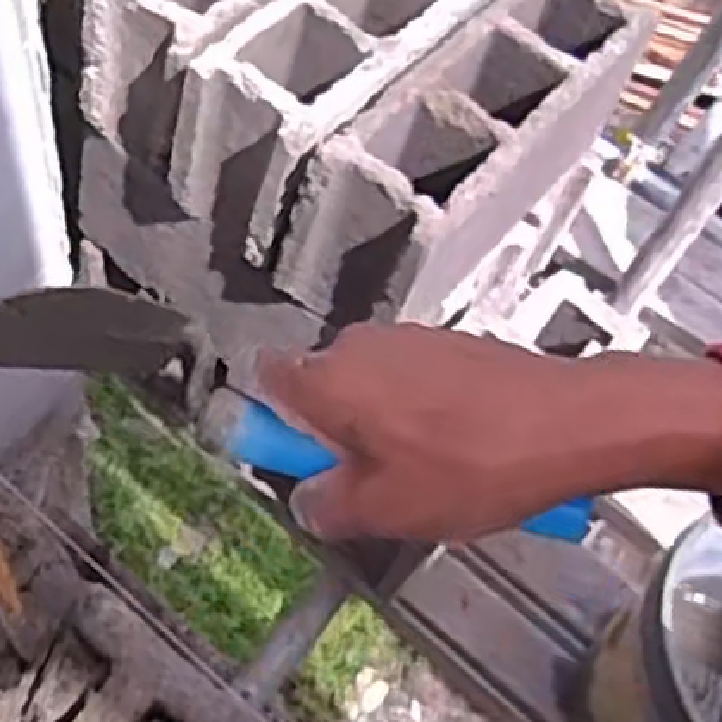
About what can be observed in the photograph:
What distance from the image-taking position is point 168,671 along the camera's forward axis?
51.4 cm

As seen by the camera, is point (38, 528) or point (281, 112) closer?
point (38, 528)

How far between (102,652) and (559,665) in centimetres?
99.7

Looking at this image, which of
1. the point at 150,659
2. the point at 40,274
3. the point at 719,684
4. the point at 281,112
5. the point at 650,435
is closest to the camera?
the point at 650,435

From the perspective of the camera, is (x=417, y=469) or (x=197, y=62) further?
(x=197, y=62)

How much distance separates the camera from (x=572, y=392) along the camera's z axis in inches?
14.31

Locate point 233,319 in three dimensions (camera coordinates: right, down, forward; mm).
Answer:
(-133, -43, 1149)

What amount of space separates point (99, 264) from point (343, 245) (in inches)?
18.61

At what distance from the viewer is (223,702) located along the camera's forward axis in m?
0.514

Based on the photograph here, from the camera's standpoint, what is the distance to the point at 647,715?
1137 millimetres

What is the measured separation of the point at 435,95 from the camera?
97.0cm

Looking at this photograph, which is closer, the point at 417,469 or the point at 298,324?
the point at 417,469

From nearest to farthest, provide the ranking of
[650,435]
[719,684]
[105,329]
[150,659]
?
[650,435] < [105,329] < [150,659] < [719,684]

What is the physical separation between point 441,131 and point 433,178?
47 millimetres

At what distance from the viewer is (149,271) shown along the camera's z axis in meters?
1.241

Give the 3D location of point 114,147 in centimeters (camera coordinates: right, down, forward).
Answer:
(-25.8, -22.5, 112.9)

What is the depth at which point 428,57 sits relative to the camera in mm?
992

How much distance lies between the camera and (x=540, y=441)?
35.7 centimetres

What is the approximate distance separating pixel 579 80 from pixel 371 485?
73.2 cm

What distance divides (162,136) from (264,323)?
21.5 centimetres

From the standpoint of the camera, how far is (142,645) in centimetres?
51.5

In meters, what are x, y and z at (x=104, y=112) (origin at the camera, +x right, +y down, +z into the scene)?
(-0.259, -0.251, 1.084)

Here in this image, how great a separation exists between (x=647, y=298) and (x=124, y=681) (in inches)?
51.81
